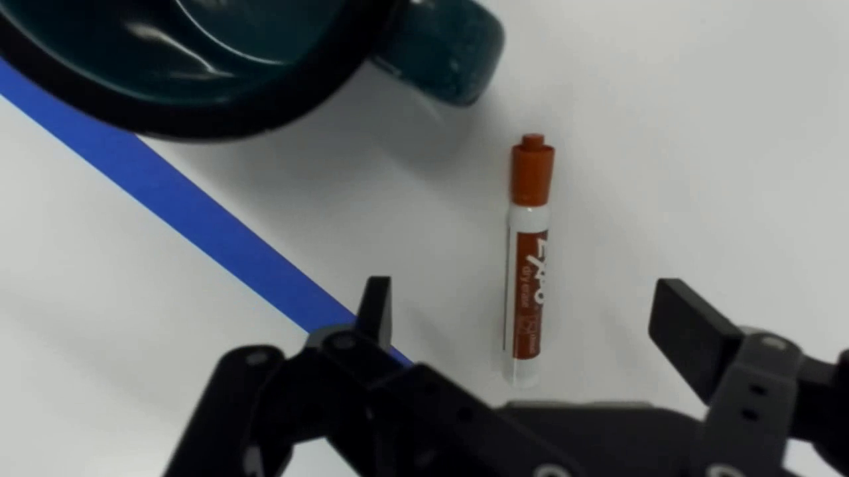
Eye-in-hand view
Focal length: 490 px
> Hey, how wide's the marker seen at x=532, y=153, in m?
0.016 m
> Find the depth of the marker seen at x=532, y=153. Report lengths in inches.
7.8 in
